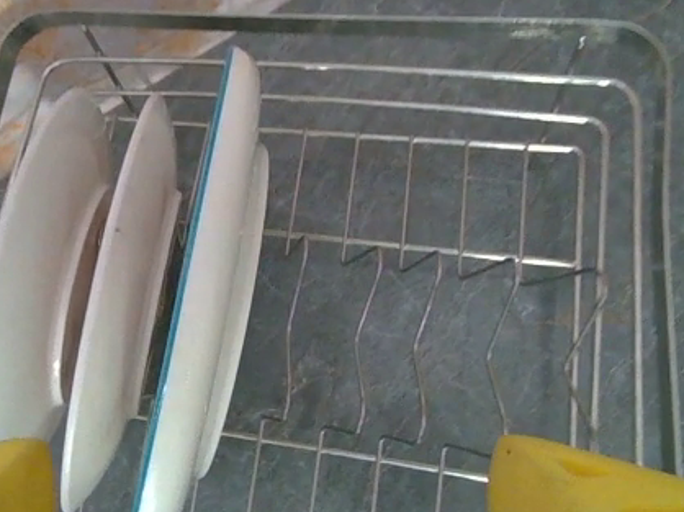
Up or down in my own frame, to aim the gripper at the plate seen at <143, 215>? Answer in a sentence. You'd move down.
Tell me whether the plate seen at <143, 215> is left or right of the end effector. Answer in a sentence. It's left for the plate seen at <143, 215>.
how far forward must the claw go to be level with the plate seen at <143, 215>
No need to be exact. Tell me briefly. 13 centimeters or so.
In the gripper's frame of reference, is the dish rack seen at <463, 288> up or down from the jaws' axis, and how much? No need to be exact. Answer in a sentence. Shift 11 centimeters down.
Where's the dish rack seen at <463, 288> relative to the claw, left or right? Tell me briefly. My answer: right.
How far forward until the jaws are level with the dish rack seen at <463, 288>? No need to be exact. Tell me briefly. The dish rack seen at <463, 288>: 23 centimeters.
